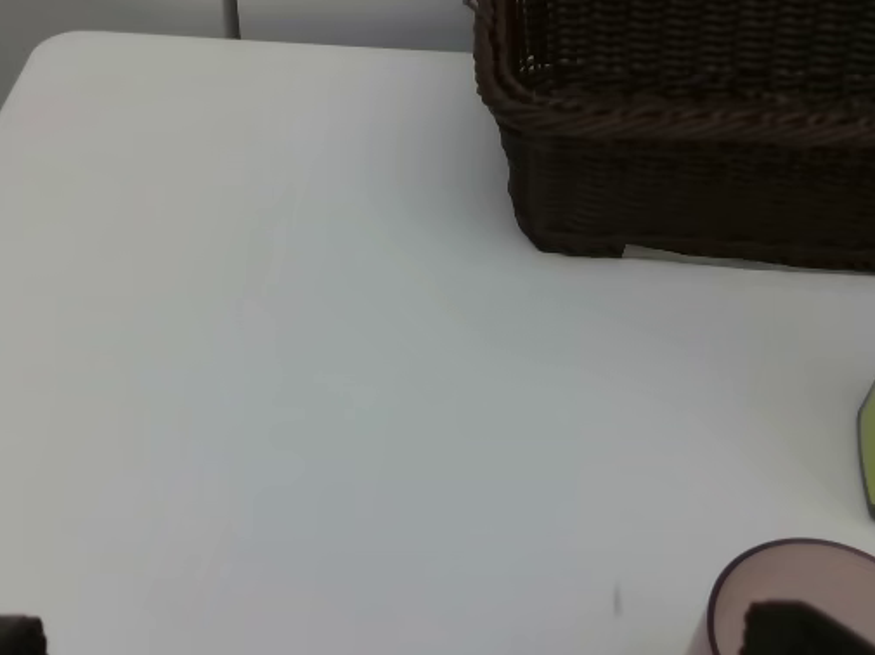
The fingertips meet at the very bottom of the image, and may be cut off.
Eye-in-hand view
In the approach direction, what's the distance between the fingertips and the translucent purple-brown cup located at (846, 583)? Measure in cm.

about 16.9 cm

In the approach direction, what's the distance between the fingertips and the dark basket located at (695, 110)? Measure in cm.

about 35.9 cm

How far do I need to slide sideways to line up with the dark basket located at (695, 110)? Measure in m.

right by 0.140 m

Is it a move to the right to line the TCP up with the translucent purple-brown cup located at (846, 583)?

yep

